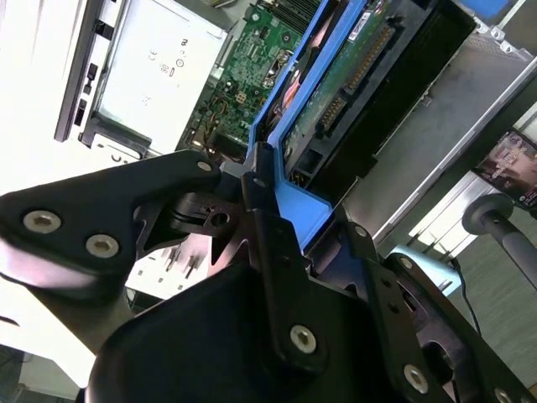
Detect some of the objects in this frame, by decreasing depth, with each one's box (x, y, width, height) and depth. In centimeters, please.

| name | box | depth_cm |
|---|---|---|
| green circuit board | [186, 6, 115, 146] | 40.2 |
| green circuit board | [284, 0, 110, 159] | 12.0 |

